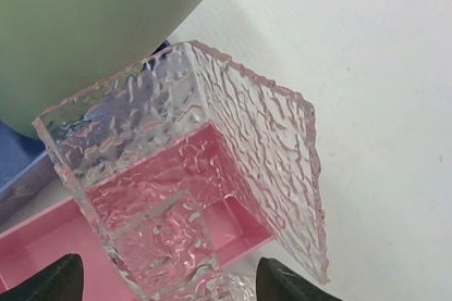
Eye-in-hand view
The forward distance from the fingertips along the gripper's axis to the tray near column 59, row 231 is 9.2 cm.
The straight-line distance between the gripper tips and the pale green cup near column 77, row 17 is 10.0 cm.
